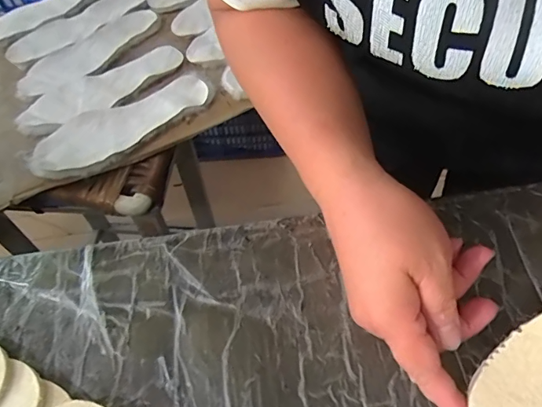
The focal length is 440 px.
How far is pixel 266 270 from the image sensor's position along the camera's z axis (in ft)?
1.03

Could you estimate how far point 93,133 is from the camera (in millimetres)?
610

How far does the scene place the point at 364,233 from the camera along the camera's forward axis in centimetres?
23.8

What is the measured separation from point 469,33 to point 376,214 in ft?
0.38

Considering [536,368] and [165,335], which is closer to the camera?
[536,368]

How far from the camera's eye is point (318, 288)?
0.31m

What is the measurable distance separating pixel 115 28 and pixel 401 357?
733 mm

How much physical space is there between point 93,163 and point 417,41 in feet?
1.50

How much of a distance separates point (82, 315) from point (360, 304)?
18.6cm

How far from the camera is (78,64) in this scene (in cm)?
70.3

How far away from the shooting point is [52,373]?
0.28m

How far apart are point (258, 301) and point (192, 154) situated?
0.58 metres

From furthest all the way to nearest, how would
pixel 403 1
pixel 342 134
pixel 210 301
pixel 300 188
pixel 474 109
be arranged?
pixel 300 188, pixel 474 109, pixel 210 301, pixel 342 134, pixel 403 1

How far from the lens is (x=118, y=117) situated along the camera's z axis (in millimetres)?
633

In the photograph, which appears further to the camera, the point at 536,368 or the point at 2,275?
the point at 2,275

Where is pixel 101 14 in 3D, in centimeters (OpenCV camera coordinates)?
(-30.8, -34.3, 78.5)

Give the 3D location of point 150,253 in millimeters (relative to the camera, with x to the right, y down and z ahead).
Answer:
(-89, 36, 325)

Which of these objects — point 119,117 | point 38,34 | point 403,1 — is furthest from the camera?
point 38,34

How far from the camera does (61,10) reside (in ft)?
2.64

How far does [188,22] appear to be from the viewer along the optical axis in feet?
2.51

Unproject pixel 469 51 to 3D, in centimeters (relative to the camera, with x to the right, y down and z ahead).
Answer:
(11.6, -8.9, 25.4)

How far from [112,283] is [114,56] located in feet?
1.75
